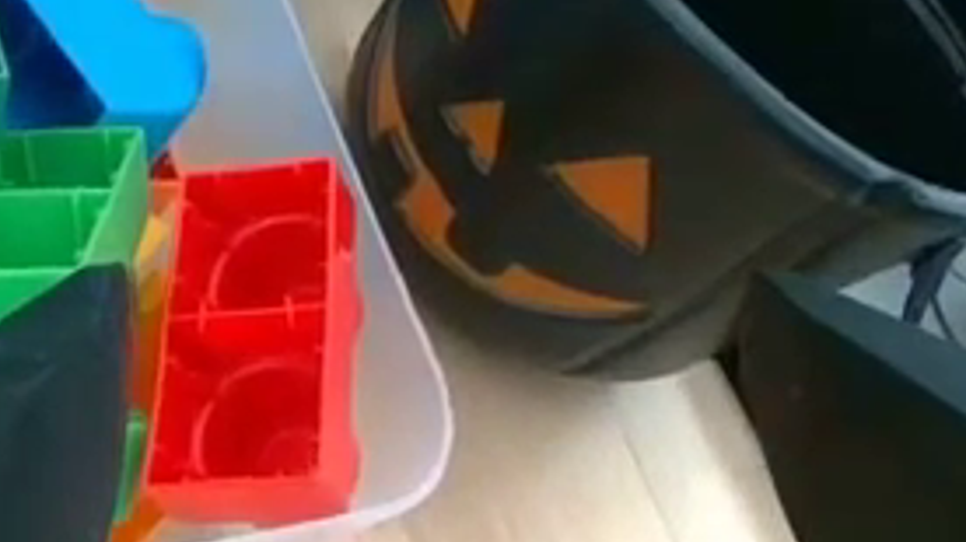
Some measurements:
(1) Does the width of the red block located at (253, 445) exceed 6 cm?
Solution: No
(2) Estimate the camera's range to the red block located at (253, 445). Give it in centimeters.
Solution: Close to 18.5 cm.
